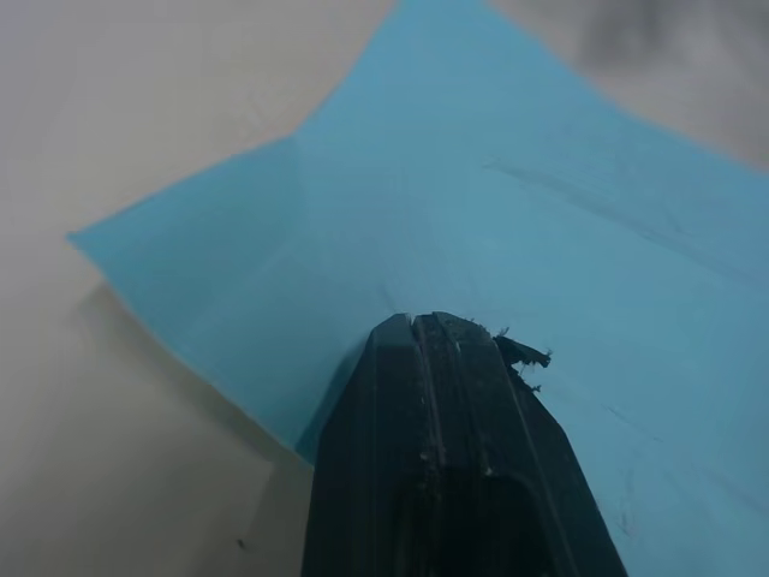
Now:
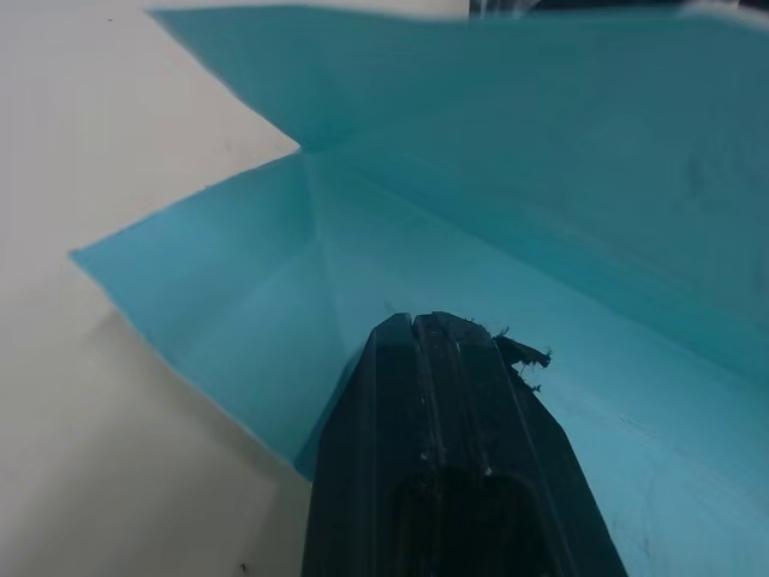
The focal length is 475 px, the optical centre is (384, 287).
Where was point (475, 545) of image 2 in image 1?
on the gripper
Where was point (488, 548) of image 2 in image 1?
on the gripper
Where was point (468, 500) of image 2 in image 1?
on the gripper
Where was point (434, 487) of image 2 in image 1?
on the gripper
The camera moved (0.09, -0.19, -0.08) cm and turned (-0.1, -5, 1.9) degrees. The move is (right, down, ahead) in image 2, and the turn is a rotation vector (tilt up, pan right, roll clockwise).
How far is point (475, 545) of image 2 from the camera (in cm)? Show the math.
Match in image 1: it moves with the camera, so can't triangulate
Depth ≈ 5.5 cm
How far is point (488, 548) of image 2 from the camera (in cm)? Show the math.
Match in image 1: it moves with the camera, so can't triangulate
Depth ≈ 5.5 cm
